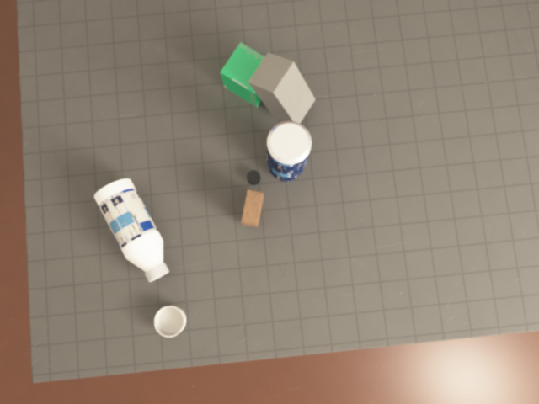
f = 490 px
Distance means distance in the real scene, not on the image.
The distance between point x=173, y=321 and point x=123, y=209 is 170 mm.
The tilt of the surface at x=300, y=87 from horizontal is 63 deg.
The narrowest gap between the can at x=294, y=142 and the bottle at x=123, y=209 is 177 mm.
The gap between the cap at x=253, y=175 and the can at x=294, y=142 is 15 mm.
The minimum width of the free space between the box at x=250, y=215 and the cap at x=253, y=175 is 15 mm.
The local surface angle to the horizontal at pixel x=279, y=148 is 0 deg.
